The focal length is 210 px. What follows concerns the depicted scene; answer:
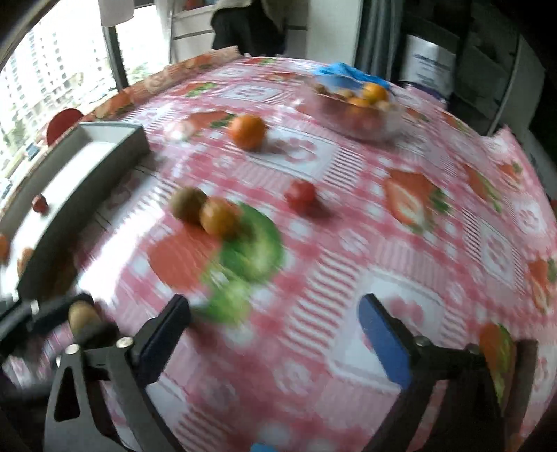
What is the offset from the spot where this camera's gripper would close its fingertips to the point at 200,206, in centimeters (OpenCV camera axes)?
(-5.0, -5.8, 0.7)

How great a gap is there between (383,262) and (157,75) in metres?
0.513

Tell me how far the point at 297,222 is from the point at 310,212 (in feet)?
0.042

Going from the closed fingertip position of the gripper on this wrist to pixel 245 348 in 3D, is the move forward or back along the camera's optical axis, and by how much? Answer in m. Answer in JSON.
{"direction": "back", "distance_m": 0.027}

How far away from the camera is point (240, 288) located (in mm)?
120

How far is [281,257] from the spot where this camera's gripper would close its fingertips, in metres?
0.025

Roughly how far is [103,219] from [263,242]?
148 mm

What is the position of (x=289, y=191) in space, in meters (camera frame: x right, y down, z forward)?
(0.011, -0.031, 0.141)

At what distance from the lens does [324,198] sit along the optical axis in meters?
0.157

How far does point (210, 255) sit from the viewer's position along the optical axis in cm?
13.1

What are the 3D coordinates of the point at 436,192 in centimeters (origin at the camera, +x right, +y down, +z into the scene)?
(16.5, -4.7, 16.7)

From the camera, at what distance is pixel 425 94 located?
0.713m

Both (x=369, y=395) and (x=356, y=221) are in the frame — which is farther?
(x=356, y=221)

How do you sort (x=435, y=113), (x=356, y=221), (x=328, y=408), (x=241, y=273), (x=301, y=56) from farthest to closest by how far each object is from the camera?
(x=301, y=56)
(x=435, y=113)
(x=356, y=221)
(x=241, y=273)
(x=328, y=408)

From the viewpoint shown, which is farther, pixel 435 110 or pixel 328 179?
pixel 435 110

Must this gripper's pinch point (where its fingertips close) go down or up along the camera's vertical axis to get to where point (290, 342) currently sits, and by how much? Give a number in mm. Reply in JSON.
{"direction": "down", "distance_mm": 19}

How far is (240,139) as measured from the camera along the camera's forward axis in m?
0.173

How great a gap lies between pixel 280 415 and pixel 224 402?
0.030 meters

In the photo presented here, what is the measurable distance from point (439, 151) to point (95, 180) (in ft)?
1.339

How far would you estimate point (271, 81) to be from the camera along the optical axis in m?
0.312

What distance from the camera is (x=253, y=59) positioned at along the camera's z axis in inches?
16.88

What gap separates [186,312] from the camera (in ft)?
0.332

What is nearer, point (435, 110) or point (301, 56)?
point (435, 110)

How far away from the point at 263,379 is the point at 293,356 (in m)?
0.020

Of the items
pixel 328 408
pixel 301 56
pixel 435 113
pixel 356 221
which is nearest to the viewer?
pixel 328 408

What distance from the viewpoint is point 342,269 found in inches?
4.97

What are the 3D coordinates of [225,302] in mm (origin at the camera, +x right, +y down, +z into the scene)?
(-27, 37, 115)
